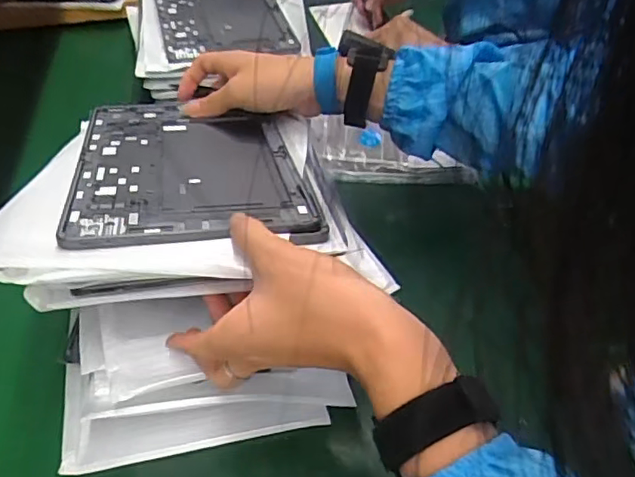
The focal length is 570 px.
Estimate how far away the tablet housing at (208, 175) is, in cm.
45.5
